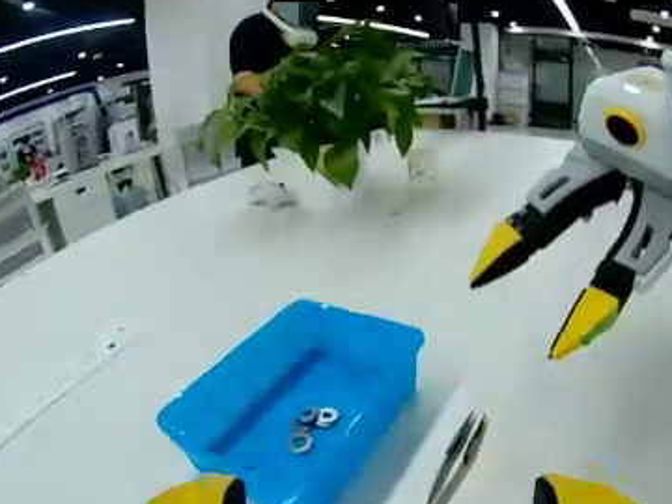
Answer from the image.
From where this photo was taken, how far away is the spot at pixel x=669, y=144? 147 millimetres.
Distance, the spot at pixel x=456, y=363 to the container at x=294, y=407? 140 millimetres.
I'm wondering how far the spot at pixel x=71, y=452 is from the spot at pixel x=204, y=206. 704 millimetres.
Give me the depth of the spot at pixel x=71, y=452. 257 millimetres.
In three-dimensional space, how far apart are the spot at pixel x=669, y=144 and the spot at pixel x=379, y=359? 257 millimetres.
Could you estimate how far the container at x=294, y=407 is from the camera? 286 millimetres.
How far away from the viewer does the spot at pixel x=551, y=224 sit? 223 millimetres.
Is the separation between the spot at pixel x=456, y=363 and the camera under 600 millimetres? Yes.
